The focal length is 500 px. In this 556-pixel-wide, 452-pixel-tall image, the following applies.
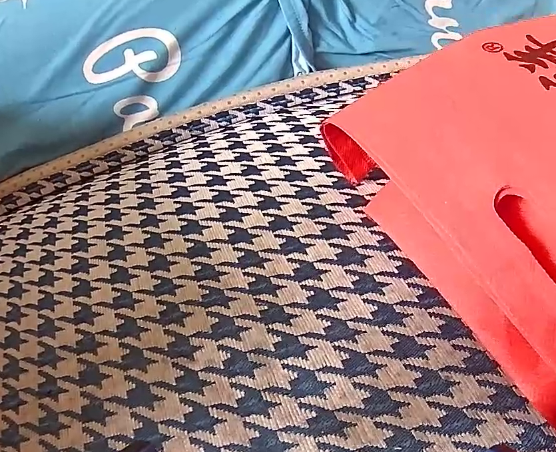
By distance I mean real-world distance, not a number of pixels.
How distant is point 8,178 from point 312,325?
32.2 centimetres

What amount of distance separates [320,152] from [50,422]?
9.74 inches

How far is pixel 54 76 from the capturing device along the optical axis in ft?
1.28

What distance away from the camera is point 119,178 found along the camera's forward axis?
1.253 feet

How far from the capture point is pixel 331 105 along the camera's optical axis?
1.384 ft

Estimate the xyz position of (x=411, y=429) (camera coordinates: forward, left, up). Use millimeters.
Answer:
(175, -52, -78)

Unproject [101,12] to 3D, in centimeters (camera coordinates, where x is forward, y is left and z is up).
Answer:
(39.1, 15.5, 19.4)

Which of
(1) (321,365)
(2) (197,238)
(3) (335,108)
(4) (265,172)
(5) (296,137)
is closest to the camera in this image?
(1) (321,365)

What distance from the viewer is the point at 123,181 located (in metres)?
0.37

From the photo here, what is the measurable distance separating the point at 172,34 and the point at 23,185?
0.18 m

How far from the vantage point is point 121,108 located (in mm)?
414

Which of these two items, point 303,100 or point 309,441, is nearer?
point 309,441

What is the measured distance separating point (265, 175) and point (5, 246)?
0.20 meters

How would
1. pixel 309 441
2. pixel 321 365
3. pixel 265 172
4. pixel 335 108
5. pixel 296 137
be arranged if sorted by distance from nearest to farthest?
pixel 309 441
pixel 321 365
pixel 265 172
pixel 296 137
pixel 335 108

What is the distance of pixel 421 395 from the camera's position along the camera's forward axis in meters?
0.19

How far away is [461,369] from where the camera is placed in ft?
0.64

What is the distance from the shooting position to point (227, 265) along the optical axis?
27.2 centimetres

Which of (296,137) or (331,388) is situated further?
(296,137)

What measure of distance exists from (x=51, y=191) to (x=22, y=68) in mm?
116

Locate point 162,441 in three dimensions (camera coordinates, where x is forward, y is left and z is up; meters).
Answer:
(0.190, 0.050, -0.088)

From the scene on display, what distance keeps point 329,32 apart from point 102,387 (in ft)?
1.20

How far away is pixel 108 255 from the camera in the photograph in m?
0.30

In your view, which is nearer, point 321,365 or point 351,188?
point 321,365
